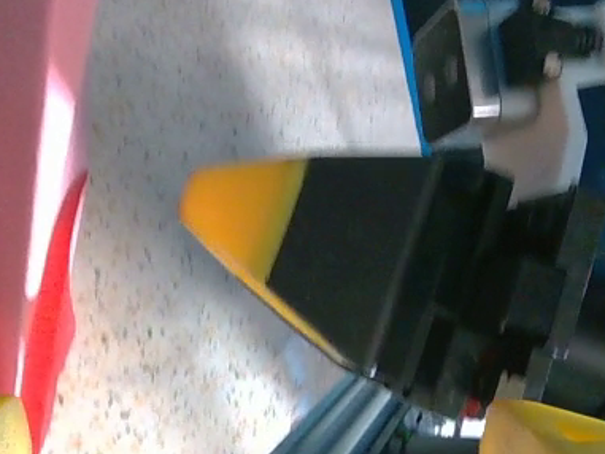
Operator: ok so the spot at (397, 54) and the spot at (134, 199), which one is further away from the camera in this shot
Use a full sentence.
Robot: Out of the spot at (397, 54) and the spot at (134, 199), the one further from the camera is the spot at (397, 54).
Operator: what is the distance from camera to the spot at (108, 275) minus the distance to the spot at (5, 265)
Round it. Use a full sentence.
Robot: The spot at (108, 275) sits deeper in the scene than the spot at (5, 265), by 5 cm.
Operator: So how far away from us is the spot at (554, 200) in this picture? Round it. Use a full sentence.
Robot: From the viewpoint of this photo, the spot at (554, 200) is 16 cm away.
